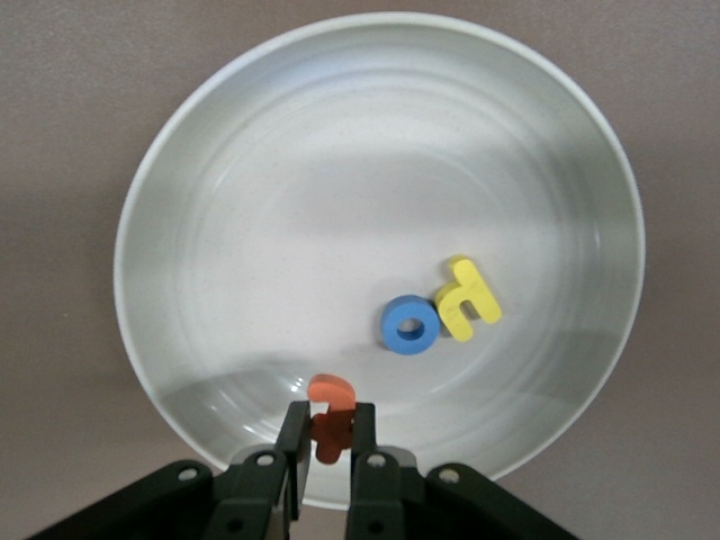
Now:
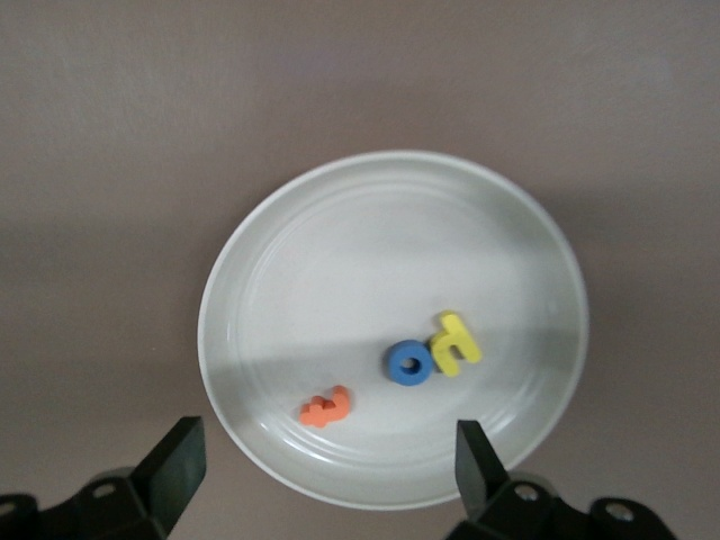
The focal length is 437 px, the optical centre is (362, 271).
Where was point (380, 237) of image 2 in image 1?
[369, 154]
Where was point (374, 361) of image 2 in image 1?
[362, 324]
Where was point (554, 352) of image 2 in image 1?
[596, 306]
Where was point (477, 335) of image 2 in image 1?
[496, 287]
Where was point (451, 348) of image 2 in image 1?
[463, 304]
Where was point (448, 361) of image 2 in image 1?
[458, 322]
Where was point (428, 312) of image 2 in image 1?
[433, 257]
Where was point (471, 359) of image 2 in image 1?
[488, 318]
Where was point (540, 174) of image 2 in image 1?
[586, 65]
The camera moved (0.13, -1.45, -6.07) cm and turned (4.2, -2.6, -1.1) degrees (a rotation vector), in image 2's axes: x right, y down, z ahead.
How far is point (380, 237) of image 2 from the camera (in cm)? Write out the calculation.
Match in image 1: (369, 154)
Lens distortion: small
Corrected for the turn = (369, 154) rotated by (-4.2, 2.6, 1.1) degrees = (390, 188)
Disparity in y = 188 - 237 = -49 px
Pixels from centre = 188 - 271 = -83 px
Depth = (focal length * move down - pixels from centre * move ahead) / disparity = (437 * (-1.45) - (-83) * (-6.07)) / (-49) = (-633.65 - 503.81) / (-49) = -1137.46 / (-49) = 23.2 cm
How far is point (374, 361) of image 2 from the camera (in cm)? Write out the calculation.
Match in image 1: (362, 324)
Lens distortion: small
Corrected for the turn = (362, 324) rotated by (-4.2, 2.6, 1.1) degrees = (381, 357)
Disparity in x = 381 - 374 = 7 px, too small to triangulate
Depth: about 24.7 cm
